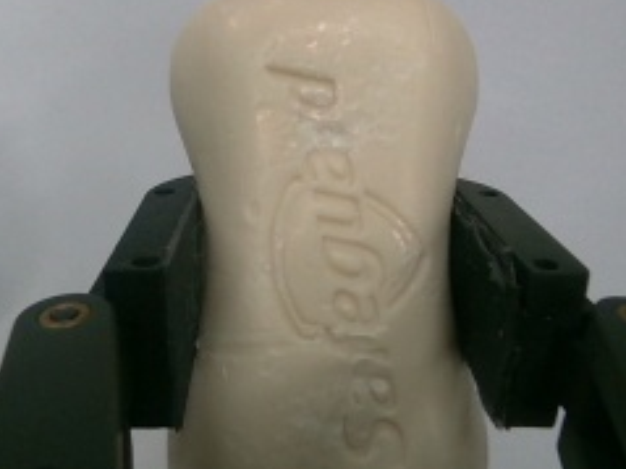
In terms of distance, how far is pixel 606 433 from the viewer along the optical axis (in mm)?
65

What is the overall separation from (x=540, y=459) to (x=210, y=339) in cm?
15.3

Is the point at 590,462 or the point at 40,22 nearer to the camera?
the point at 590,462

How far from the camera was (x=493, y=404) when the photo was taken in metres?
0.075

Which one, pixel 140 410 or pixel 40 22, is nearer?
pixel 140 410

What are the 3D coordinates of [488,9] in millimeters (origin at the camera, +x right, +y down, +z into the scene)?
(69, -89, 228)

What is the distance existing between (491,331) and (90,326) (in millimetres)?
50

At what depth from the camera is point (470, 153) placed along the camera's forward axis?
21.3cm

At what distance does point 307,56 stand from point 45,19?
0.599 feet

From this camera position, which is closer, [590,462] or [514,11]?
[590,462]

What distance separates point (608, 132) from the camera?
8.63 inches

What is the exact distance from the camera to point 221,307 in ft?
0.261

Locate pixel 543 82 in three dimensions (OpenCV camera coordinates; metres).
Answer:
(0.088, -0.058, 0.222)

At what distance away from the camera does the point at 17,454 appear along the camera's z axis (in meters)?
0.048

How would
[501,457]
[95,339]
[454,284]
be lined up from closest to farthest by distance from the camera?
[95,339] < [454,284] < [501,457]

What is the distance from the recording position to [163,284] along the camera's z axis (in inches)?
2.68

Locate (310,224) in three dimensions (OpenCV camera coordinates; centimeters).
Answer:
(0.0, -0.1, 7.7)

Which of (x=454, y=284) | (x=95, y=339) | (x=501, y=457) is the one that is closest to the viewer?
(x=95, y=339)

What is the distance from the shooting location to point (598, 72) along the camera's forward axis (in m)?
0.225

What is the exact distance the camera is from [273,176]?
77mm

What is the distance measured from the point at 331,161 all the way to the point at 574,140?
172mm

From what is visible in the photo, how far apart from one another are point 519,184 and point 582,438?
15.4cm

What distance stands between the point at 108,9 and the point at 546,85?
17.2cm
